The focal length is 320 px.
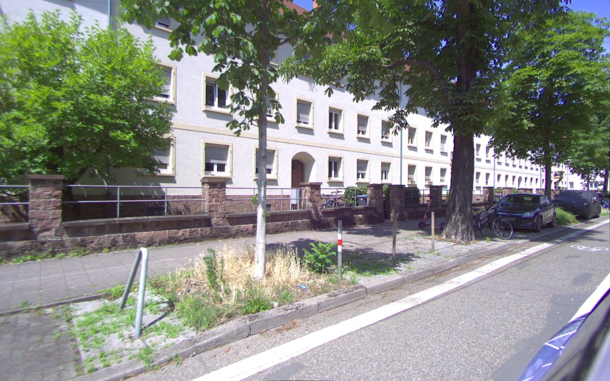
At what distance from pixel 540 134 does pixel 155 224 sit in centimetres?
1801

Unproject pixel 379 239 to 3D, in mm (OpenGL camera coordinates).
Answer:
(2188, -1413, -8774)

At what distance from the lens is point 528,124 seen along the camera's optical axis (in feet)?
49.7

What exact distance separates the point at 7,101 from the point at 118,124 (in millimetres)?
2979

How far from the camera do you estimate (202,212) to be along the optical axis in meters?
8.49

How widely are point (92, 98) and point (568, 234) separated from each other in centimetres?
1540

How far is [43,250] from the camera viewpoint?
616 cm

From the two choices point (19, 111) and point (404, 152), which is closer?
point (19, 111)

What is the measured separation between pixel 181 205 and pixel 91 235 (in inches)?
283

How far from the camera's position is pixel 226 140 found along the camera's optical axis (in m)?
15.3

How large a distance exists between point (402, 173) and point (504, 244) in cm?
1695

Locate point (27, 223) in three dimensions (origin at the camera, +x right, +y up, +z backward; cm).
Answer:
(-524, -67, -604)

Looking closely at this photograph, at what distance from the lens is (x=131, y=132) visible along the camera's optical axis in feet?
29.9

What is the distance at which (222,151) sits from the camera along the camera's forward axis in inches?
602

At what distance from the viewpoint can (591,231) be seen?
1149cm

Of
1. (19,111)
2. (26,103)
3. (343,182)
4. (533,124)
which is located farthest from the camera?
(343,182)

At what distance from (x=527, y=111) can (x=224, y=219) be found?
601 inches

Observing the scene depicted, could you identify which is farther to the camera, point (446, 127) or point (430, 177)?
point (430, 177)

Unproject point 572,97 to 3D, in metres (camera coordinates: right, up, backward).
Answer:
(13.99, 4.42, -16.26)

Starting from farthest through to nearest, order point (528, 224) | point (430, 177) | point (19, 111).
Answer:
point (430, 177) → point (528, 224) → point (19, 111)

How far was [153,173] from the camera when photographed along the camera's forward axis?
43.0ft

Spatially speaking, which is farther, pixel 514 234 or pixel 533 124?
pixel 533 124

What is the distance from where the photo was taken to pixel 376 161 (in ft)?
74.9
